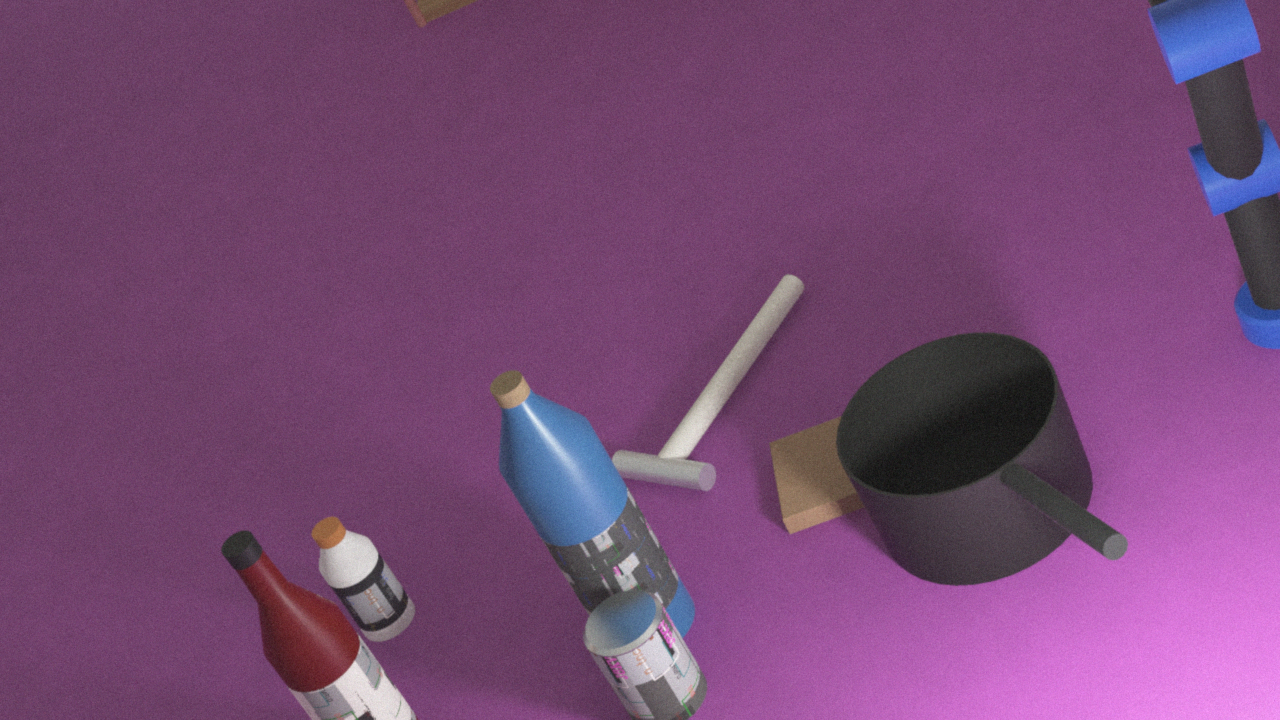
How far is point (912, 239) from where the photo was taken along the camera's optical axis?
2445 mm

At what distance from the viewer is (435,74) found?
123.20 inches

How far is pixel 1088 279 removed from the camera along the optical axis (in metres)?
2.29

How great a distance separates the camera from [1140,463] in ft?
6.80

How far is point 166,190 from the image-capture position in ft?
10.49

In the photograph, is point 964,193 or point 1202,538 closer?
point 1202,538

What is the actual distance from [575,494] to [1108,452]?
47.6 centimetres

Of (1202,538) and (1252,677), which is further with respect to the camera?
(1202,538)

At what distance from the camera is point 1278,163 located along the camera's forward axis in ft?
6.54

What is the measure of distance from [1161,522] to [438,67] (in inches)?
56.31

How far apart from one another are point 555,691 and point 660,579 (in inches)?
5.96

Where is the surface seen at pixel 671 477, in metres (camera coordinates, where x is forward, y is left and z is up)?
(2.289, -0.030, -0.113)

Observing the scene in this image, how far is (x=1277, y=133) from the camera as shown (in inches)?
91.80

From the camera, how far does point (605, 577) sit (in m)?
2.08

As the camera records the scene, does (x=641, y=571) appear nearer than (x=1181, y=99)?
Yes

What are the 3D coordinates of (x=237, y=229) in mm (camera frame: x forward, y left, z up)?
(3038, 514, 167)

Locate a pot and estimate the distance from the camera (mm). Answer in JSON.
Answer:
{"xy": [960, 439], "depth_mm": 2185}

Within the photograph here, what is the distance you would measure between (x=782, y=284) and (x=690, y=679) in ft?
1.74
